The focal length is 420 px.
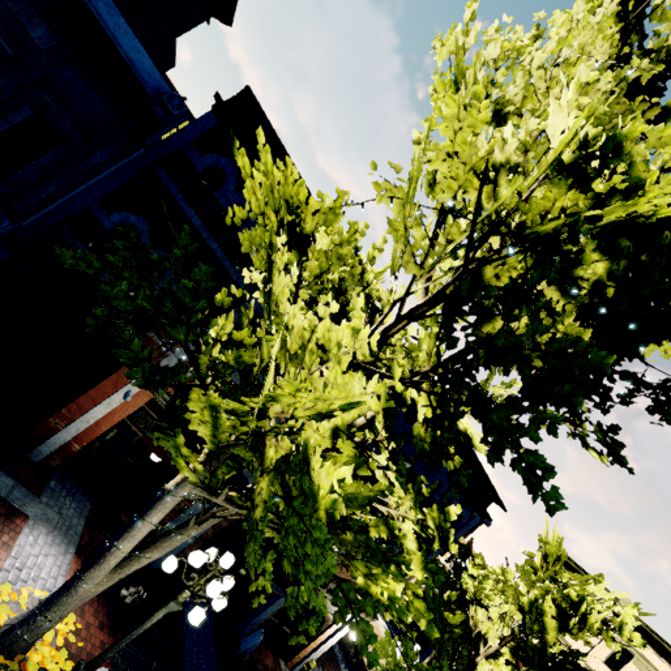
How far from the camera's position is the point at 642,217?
4.46 m

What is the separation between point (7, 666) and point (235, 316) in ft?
25.3

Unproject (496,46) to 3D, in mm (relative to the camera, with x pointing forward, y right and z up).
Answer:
(7341, 2763, 4909)

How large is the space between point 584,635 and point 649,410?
7.60m

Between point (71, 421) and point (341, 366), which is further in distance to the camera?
point (71, 421)

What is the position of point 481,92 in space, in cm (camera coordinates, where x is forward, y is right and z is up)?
(496, 170, 281)

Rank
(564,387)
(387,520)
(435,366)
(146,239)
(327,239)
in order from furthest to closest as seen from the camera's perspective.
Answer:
(146,239)
(327,239)
(387,520)
(435,366)
(564,387)

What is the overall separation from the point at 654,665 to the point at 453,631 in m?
24.4

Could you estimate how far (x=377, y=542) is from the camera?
916 cm

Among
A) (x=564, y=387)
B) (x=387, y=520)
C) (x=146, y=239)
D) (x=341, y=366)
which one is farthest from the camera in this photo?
(x=146, y=239)

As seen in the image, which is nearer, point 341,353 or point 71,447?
point 341,353

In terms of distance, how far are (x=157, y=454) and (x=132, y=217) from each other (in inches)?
217

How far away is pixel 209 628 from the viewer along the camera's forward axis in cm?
1179

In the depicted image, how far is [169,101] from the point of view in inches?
323

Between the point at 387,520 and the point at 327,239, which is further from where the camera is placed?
the point at 327,239

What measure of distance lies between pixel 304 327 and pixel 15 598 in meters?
7.49

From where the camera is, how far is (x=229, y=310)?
1122 cm

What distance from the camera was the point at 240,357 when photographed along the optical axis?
520 centimetres

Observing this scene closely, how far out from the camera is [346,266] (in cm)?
851

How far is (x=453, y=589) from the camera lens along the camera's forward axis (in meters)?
13.2

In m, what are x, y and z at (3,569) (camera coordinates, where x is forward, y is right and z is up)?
(7.63, -6.07, -4.31)

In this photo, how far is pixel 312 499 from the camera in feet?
15.3

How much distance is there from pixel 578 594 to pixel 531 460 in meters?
9.94
